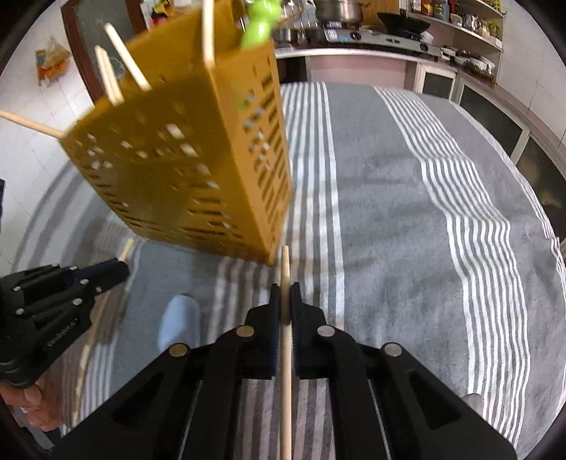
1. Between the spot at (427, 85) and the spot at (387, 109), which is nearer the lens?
spot at (387, 109)
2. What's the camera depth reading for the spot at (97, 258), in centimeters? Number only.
17.5
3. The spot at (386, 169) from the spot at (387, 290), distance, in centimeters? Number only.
12.0
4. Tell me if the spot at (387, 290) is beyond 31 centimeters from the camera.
nope
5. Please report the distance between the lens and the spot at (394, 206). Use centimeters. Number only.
16.2
